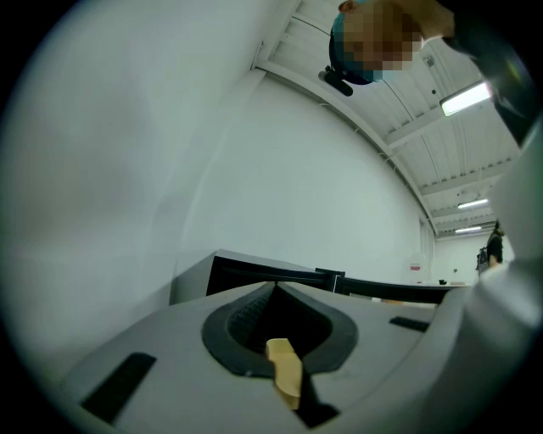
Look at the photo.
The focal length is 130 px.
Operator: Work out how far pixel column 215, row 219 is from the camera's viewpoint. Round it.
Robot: 24 inches, roughly.
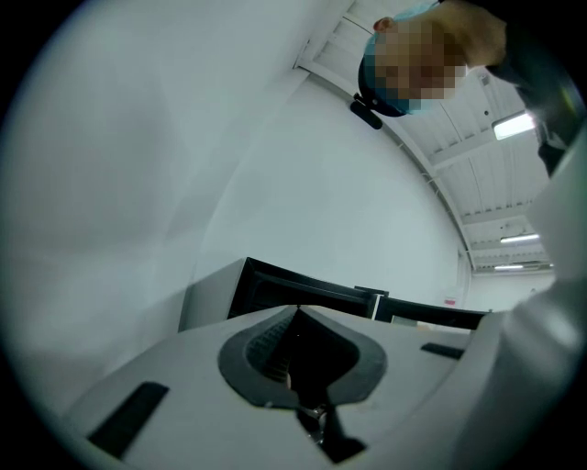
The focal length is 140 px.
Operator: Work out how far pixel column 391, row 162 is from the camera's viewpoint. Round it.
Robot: 45 inches, roughly.
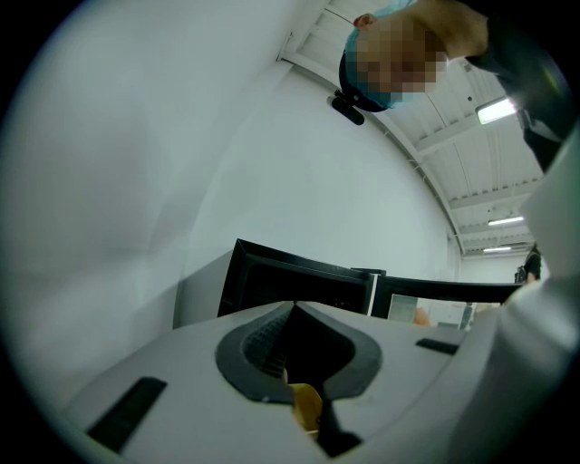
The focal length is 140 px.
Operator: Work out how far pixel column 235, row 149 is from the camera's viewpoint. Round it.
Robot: 23 inches, roughly.
